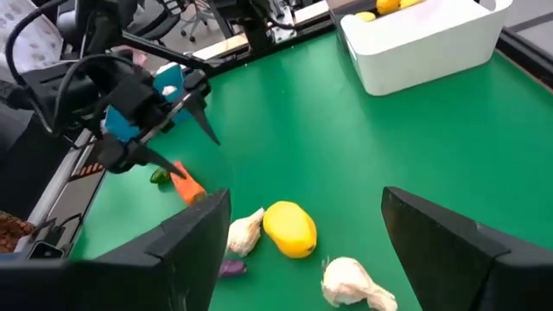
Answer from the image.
I need to line up with the carrot located at column 191, row 190. How far sideways?
133 mm left
Along the gripper's pointing direction, would the lemon located at column 289, row 225 lie beyond a 100 mm advance? Answer yes or no.
Yes
What's the approach distance from the fingertips to the carrot located at column 191, row 190?
Approx. 267 mm
Wrist camera view: which way, up or down, to aim the gripper at the lemon located at column 289, row 225?
Down
